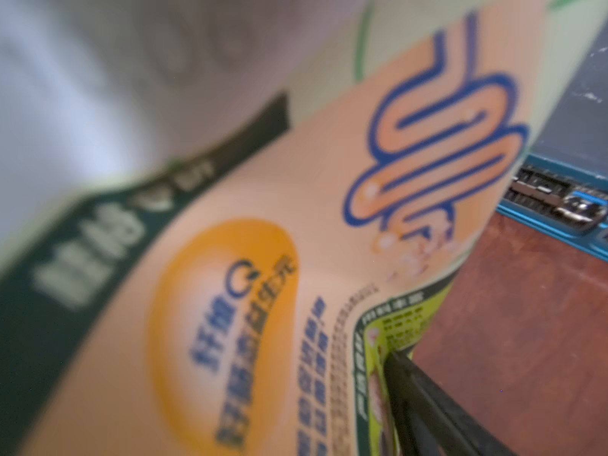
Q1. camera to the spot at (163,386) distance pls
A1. 1.6 inches

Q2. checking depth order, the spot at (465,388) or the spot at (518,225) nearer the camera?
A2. the spot at (465,388)

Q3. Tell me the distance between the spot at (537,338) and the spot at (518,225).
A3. 2.4 inches

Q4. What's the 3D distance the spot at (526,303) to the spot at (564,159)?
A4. 2.7 inches

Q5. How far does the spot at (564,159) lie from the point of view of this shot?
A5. 5.3 inches

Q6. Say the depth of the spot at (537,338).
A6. 5.4 inches

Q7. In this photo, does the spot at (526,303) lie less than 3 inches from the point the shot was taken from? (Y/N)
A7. N

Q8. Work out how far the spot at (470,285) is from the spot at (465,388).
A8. 2.0 inches

